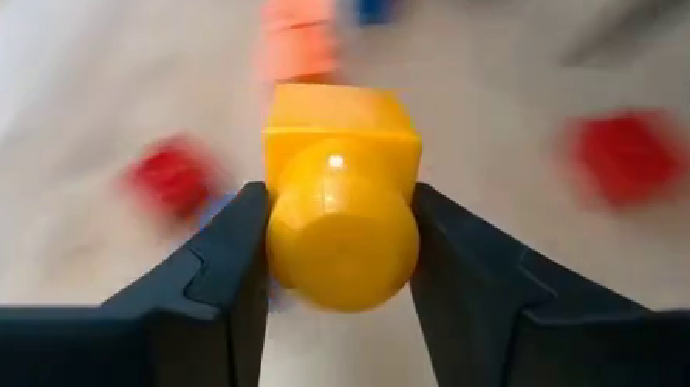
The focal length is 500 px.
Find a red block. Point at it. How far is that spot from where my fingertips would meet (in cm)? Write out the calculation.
Where the fingertips would meet: pixel (336, 214), depth ≈ 11.0 cm
Red block: pixel (635, 161), depth ≈ 17.8 cm
Forward = object depth - fingertip depth = 17.8 - 11.0 = 6.8 cm
Right of the fingertips ≈ 11.3 cm
Down from the fingertips ≈ -0.7 cm
Total distance = √(forward² + right² + down²) = √(6.8² + 11.3² + (-0.7)²) = 13.2 cm
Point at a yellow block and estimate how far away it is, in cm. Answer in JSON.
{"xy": [339, 135], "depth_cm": 9.6}
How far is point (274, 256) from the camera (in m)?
0.086
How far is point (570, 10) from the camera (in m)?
0.259
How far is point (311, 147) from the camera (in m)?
0.097
